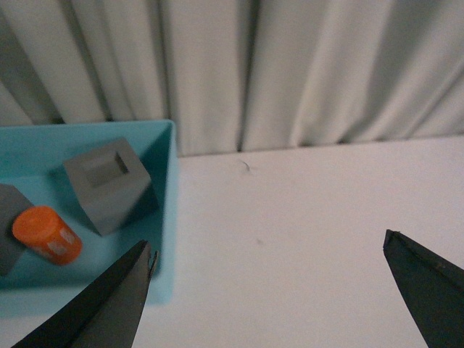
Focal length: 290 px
If a printed copy of the photo were rotated by 180 degrees twice, where would the orange cylinder seen at column 39, row 228 be, left or right?
Left
Is there more horizontal room between the blue box seen at column 39, row 162 and the right edge of the photo than between it and the left edge?
Yes
If the image were cropped to keep only x >= width / 2, would the square-recess cube seen at column 110, row 180 be cut out?
Yes
To set a sponge in the opposite half of the image from the part of the blue box seen at column 39, row 162, should the robot put it in the right or left half?
Right
